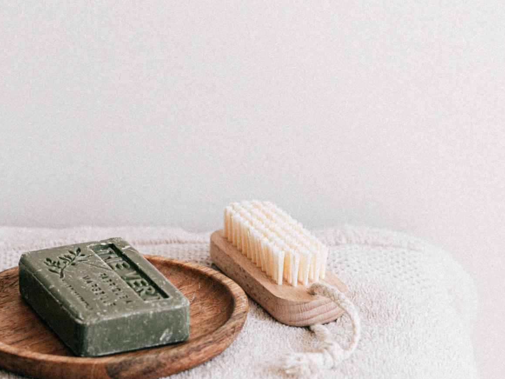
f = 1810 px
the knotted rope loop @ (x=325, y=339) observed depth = 90.4 centimetres
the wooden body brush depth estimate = 94.0 centimetres
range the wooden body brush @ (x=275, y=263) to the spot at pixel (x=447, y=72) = 19.8 centimetres
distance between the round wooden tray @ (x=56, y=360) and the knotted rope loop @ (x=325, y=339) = 13.8 centimetres
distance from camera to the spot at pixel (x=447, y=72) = 106.4 centimetres
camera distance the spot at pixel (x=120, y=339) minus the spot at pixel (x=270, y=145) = -20.7 centimetres
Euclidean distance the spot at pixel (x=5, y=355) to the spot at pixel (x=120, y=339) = 5.7 centimetres
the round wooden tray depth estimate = 86.6 centimetres
